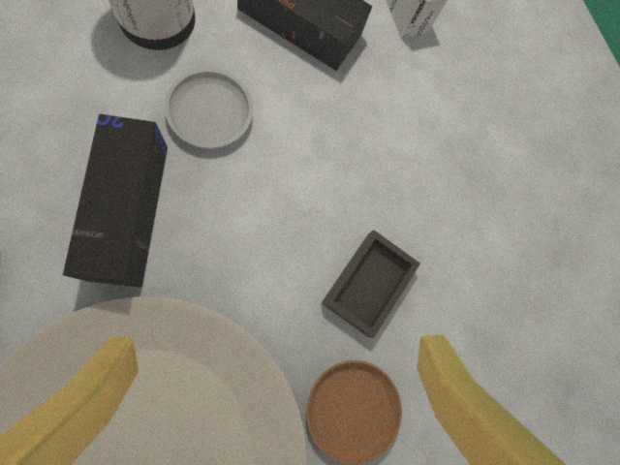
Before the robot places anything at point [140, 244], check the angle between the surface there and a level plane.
90 degrees
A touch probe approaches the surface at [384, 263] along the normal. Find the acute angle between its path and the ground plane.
90 degrees
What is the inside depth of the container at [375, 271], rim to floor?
1.2 centimeters
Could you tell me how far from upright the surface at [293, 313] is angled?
90 degrees
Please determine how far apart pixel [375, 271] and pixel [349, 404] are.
10.9 centimeters
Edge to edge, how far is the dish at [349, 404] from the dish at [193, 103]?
20.2 centimeters
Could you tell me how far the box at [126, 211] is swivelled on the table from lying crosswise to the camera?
85 degrees
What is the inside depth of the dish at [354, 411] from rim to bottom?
0.9 centimeters
